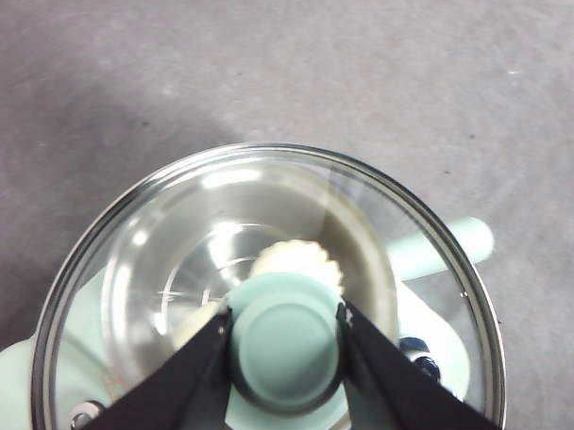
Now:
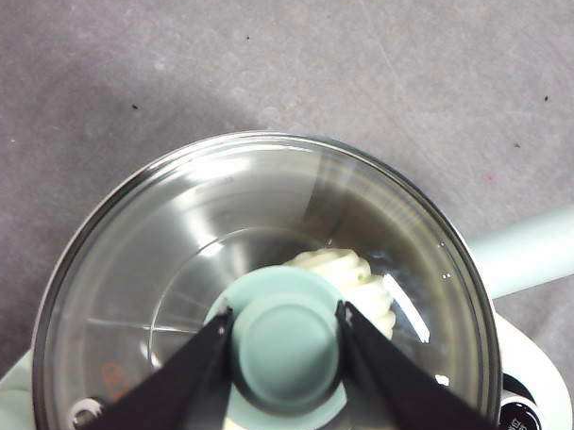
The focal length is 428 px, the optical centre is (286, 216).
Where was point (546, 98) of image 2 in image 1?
[471, 136]
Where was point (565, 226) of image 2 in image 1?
[462, 227]
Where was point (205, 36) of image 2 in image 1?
[205, 70]
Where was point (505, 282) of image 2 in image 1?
[419, 264]
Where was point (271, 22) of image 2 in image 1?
[259, 62]
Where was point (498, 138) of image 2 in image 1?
[433, 165]
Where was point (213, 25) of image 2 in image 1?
[212, 62]
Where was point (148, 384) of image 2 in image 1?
on the gripper
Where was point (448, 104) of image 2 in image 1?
[396, 136]
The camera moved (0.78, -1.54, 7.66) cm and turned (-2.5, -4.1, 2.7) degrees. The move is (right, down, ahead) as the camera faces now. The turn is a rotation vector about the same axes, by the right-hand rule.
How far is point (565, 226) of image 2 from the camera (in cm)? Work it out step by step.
In image 1: (462, 227)
Lens distortion: small
Corrected for the turn = (462, 227) rotated by (2.5, 4.1, -2.7) degrees = (499, 199)
Shift in x = 499 - 565 = -66 px
Pixels from centre = 499 - 286 = 213 px
Depth = (focal length · move right - pixels from centre · move ahead) / shift = (428 · 0.78 - 213 · 7.66) / (-66) = (333.84 - 1631.58) / (-66) = -1297.74 / (-66) = 19.7 cm
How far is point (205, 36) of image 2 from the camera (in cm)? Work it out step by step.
In image 1: (205, 70)
Lens distortion: small
Corrected for the turn = (205, 70) rotated by (2.5, 4.1, -2.7) degrees = (228, 54)
Shift in x = 228 - 205 = 23 px
Pixels from centre = 228 - 286 = -58 px
Depth = (focal length · move right - pixels from centre · move ahead) / shift = (428 · 0.78 - (-58) · 7.66) / 23 = (333.84 - (-444.28)) / 23 = 778.12 / 23 = 33.8 cm
